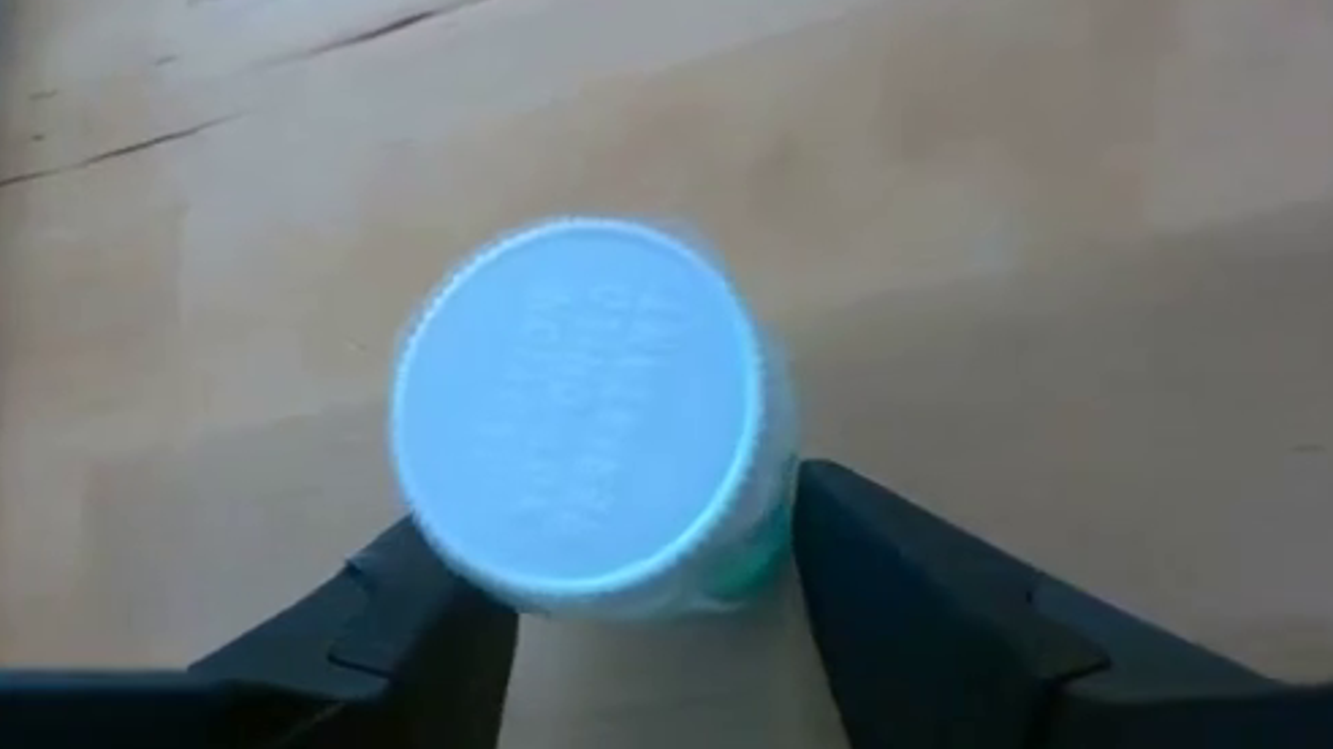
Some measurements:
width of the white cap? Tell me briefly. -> Just about 1.0 in.
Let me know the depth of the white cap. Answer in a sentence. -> I'd say 2.3 in.
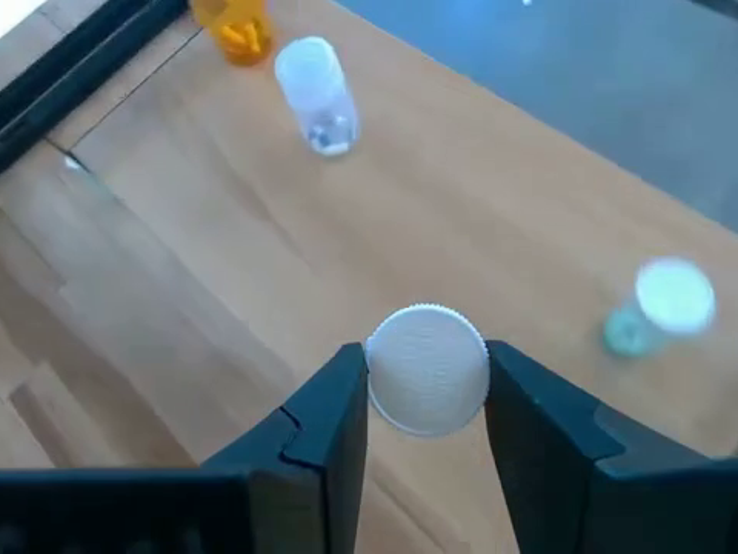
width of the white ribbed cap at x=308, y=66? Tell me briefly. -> Just about 1.2 in.
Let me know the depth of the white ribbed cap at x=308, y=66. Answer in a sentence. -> I'd say 9.6 in.
